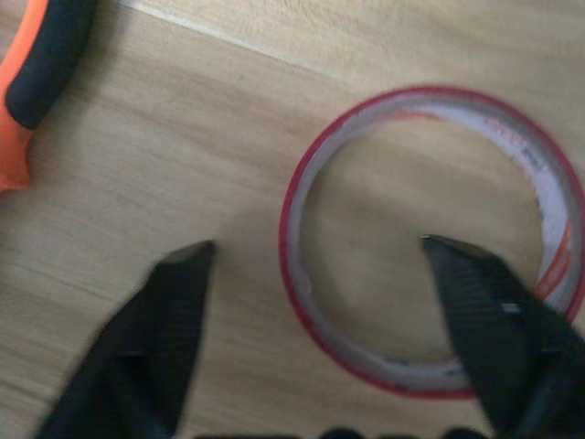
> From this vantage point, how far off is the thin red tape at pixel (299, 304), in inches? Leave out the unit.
4.2
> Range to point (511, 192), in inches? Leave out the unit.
4.3
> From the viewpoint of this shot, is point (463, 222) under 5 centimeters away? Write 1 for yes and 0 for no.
0
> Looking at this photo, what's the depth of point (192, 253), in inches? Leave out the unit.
3.5
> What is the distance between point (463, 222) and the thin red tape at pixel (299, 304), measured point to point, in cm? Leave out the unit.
5.6
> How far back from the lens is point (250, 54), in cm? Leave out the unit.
10.9
